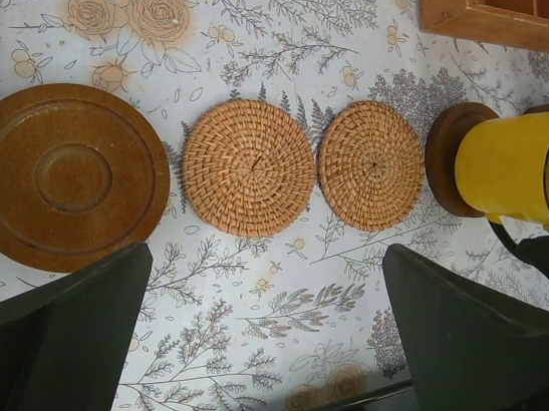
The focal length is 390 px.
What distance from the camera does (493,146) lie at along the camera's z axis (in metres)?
0.303

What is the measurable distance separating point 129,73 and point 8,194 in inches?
3.96

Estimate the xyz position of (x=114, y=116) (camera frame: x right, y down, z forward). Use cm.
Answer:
(-9.6, -5.3, 23.3)

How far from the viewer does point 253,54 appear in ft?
0.920

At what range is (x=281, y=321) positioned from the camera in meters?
0.292

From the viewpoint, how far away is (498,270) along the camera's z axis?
0.396 m

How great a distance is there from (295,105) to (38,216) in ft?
0.611

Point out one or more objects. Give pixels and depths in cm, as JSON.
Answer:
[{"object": "yellow cup", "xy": [519, 168], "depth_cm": 28.0}, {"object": "dark wooden coaster", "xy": [62, 176], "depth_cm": 22.4}]

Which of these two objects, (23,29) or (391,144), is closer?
(23,29)

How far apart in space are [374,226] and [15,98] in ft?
0.857

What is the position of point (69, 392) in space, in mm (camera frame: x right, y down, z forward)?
(-49, 45, 92)

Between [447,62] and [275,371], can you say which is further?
[447,62]

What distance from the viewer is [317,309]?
0.306m

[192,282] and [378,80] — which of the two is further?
[378,80]

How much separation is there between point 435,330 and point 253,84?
221 millimetres

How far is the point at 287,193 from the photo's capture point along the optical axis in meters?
0.285

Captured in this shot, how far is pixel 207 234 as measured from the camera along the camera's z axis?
268mm

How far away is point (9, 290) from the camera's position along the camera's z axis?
0.722 ft
